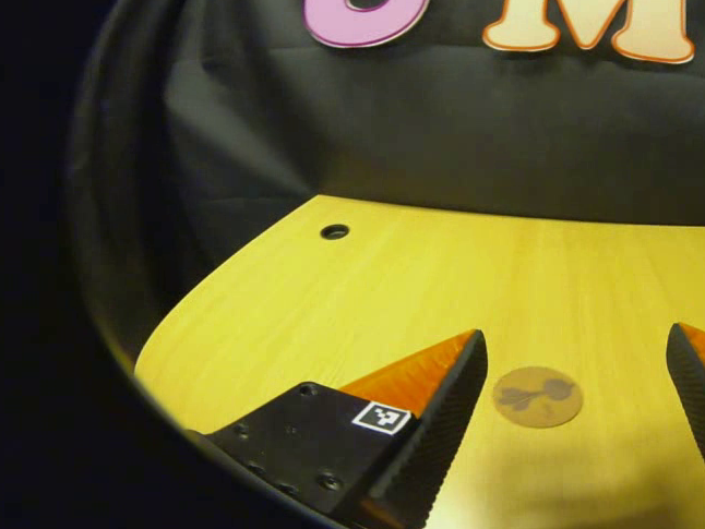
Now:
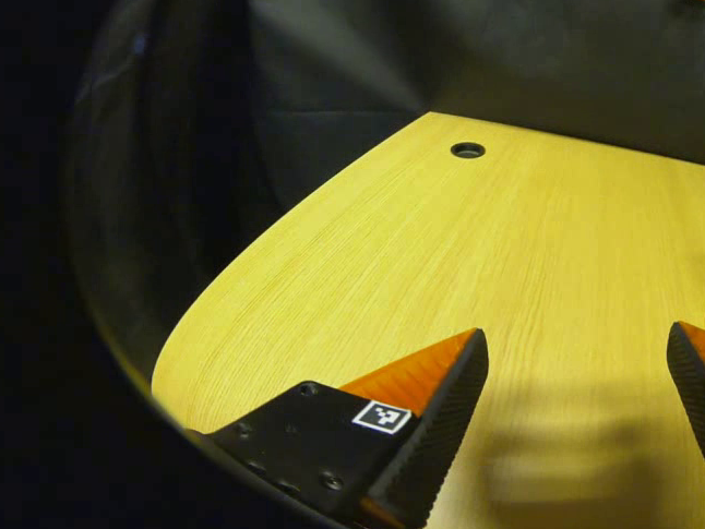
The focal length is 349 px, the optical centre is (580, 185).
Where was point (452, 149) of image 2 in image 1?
[321, 232]
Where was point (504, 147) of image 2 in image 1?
[368, 226]
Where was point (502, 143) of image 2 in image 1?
[367, 222]
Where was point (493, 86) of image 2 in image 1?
[358, 167]
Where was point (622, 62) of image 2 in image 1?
[461, 130]
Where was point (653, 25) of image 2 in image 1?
[482, 88]
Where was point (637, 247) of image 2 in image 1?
[450, 318]
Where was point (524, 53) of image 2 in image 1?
[375, 134]
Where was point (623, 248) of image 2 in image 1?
[435, 320]
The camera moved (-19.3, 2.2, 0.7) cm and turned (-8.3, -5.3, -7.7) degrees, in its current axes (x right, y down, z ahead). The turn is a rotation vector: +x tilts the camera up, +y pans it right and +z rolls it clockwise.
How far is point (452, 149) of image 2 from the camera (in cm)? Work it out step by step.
In image 1: (321, 232)
Lens distortion: too large to triangulate
Estimated depth ~ 48.7 cm
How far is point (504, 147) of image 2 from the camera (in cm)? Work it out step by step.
In image 1: (368, 226)
Lens distortion: too large to triangulate
Estimated depth ~ 53.0 cm
